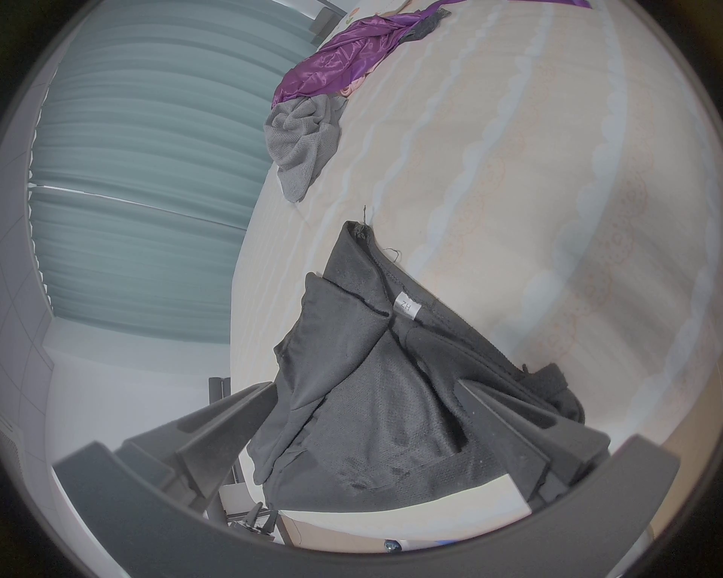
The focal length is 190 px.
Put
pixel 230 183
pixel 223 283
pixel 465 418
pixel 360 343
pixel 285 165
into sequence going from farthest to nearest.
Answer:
pixel 223 283, pixel 230 183, pixel 285 165, pixel 360 343, pixel 465 418

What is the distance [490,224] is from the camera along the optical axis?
9.6 centimetres

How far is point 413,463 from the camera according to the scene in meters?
0.09

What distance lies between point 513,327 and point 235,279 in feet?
4.60

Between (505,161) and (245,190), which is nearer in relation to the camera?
(505,161)

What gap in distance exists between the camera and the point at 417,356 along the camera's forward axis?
114 mm

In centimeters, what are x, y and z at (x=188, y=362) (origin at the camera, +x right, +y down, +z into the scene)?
(-200.7, 84.5, 170.4)

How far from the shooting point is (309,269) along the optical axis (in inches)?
10.20

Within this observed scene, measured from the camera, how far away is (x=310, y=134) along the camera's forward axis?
0.25 meters

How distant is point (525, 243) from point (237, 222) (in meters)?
1.80

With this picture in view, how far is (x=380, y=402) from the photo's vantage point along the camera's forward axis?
121 millimetres

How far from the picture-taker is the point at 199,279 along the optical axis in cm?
153.7

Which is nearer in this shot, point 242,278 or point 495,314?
point 495,314

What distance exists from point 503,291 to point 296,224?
0.34 metres

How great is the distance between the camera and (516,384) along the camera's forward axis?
0.230 feet

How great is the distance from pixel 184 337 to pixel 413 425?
281.0cm

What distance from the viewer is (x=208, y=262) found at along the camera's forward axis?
1.49 m

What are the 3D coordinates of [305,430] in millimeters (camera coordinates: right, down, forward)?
(-67, 170, 198)

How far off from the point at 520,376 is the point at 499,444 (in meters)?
0.04

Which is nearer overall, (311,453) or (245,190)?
(311,453)

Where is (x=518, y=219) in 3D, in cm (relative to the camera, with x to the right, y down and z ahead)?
(8.4, -3.7, 8.3)

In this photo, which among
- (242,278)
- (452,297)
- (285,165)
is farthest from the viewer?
(242,278)

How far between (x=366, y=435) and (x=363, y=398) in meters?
0.03
